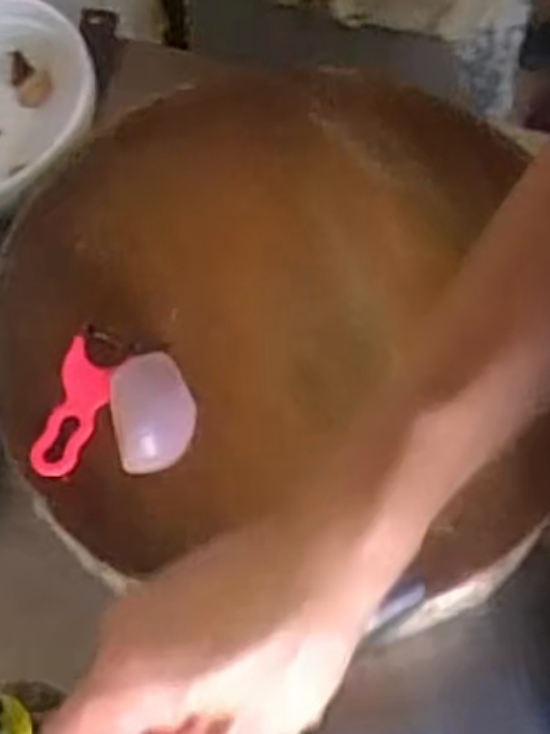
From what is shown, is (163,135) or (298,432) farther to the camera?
(163,135)

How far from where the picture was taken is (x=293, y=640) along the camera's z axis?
0.373 m

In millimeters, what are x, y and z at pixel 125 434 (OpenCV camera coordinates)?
(-88, 39, 658)

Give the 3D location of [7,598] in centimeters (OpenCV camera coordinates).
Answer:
(-18.2, 15.7, 76.0)

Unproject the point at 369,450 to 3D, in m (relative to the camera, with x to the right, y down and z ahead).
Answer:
(0.058, 0.052, 0.696)

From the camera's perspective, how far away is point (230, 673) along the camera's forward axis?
1.215 feet

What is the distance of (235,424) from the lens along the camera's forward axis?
68.5 cm

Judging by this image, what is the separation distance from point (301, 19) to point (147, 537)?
0.866 meters

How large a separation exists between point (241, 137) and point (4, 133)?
22.3 centimetres

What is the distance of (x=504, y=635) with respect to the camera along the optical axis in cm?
71.3

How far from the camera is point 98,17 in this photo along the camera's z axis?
90.7 cm

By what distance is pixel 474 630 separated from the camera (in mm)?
713

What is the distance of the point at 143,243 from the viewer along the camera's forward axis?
732 millimetres

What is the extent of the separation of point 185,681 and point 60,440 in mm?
326

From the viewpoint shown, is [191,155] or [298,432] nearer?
[298,432]

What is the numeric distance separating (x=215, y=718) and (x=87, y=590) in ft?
1.374

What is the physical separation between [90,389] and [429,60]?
76.6cm

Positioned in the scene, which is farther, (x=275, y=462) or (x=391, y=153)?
(x=391, y=153)

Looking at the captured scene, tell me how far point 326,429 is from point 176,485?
99 millimetres

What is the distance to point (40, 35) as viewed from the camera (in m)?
0.872

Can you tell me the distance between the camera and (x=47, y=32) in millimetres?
871
